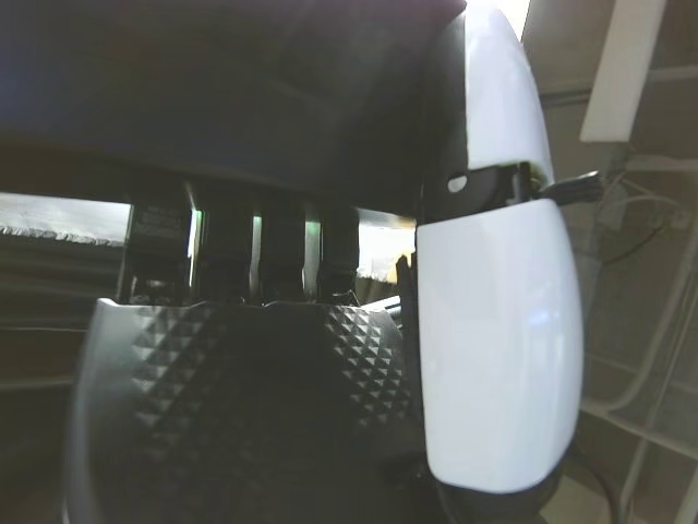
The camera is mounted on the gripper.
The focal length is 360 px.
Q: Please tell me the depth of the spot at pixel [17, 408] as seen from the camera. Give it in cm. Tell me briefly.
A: The range from the camera to the spot at pixel [17, 408] is 41.3 cm.
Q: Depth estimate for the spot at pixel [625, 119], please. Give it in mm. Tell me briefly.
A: The spot at pixel [625, 119] lies at roughly 1682 mm from the camera.
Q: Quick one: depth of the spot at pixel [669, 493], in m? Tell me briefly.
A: The camera sees the spot at pixel [669, 493] at a depth of 1.603 m.
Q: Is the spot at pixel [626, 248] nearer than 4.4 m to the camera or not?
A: Yes
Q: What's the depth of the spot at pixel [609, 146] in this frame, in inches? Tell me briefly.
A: Looking through the camera, the spot at pixel [609, 146] is about 71.3 in away.
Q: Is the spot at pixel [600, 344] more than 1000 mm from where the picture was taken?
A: Yes
